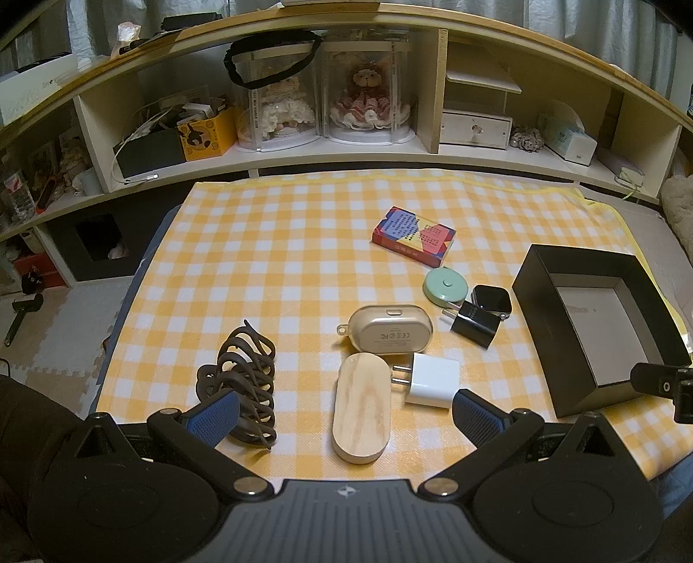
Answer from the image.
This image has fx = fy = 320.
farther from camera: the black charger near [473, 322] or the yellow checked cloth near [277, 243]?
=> yellow checked cloth
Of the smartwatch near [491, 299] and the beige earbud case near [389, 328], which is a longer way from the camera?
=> smartwatch
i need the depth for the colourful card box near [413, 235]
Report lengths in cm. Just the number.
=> 36.8
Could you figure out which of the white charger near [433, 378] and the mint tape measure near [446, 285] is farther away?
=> mint tape measure
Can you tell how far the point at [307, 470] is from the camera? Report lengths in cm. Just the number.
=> 22.3
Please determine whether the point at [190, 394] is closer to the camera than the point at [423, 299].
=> Yes.
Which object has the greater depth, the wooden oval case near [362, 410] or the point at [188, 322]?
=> point at [188, 322]
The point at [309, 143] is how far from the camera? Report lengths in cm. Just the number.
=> 57.8
